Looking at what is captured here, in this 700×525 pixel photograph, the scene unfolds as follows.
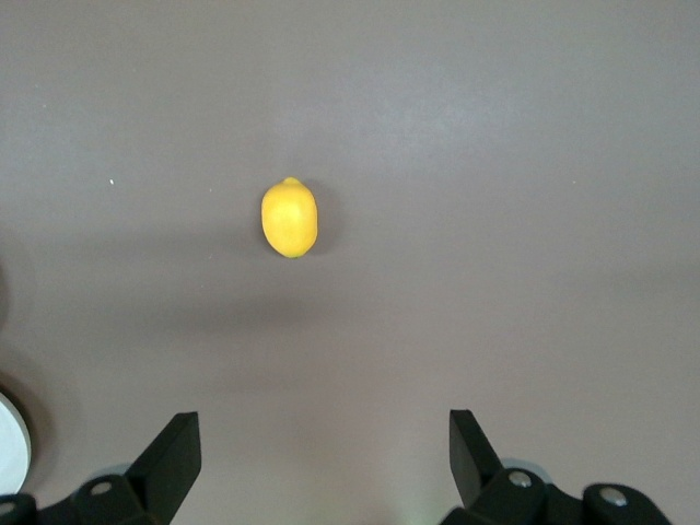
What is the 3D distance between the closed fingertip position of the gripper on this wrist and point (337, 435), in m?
0.47

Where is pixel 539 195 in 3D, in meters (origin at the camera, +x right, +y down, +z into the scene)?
(0.232, -0.086, 0.523)

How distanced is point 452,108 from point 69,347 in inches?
22.70

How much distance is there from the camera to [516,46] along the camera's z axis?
0.48m

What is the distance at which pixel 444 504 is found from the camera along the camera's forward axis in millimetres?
626

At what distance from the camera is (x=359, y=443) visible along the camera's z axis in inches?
23.55

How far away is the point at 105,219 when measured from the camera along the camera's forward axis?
0.52 metres

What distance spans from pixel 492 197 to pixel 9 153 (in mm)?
584

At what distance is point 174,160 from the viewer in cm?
50.4

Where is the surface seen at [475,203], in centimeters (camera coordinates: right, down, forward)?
(15.2, -7.5, 52.4)

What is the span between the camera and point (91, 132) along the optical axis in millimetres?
495

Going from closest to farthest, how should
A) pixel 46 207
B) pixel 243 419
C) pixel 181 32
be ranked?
pixel 181 32
pixel 46 207
pixel 243 419

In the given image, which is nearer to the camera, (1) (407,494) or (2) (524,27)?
(2) (524,27)

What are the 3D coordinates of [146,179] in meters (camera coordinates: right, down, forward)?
(-0.250, -0.102, 0.509)

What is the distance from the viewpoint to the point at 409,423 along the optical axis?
0.59 meters

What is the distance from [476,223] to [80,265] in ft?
1.65

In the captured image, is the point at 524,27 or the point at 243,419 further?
the point at 243,419

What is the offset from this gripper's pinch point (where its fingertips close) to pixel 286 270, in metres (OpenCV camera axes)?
(-0.074, -0.052, 0.375)

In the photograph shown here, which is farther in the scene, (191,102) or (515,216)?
(515,216)

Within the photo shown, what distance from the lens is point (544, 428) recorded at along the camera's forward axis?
0.60 meters

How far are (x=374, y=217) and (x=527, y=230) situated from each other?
19.5 cm

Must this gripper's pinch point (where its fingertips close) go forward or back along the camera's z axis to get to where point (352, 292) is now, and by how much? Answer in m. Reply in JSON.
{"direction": "forward", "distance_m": 0.383}

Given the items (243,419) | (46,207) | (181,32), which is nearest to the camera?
(181,32)

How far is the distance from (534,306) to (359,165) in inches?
11.56

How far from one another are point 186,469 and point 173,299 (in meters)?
0.44

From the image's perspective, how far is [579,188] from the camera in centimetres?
52.2

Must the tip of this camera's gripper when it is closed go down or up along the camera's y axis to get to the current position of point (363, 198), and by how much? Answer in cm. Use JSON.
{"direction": "up", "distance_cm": 14.0}
